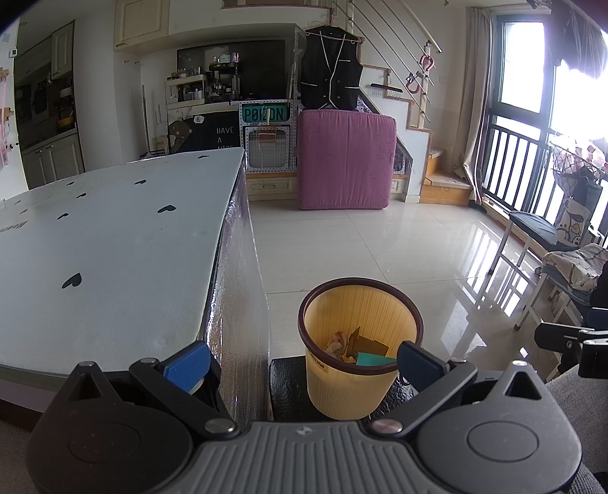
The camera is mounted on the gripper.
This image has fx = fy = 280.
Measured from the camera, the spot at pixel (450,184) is 2.31 meters away.
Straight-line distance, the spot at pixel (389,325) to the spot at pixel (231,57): 2.15 meters.
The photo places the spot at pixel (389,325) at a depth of 0.62 meters.
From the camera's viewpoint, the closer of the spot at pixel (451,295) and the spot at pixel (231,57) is the spot at pixel (451,295).
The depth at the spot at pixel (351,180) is 2.00 meters.
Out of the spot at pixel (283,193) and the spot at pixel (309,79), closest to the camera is the spot at pixel (309,79).
